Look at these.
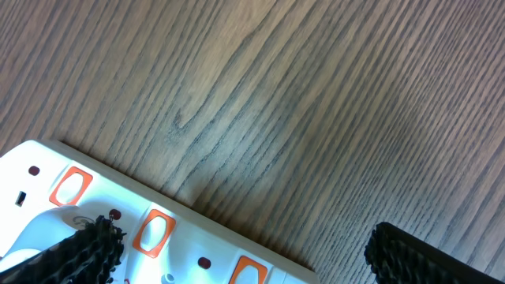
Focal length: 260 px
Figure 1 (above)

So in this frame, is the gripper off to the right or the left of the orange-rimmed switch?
Right
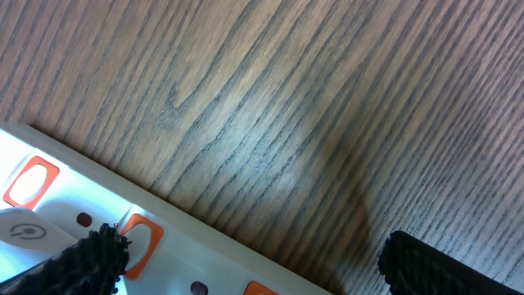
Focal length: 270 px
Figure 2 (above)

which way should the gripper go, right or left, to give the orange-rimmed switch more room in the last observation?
Right
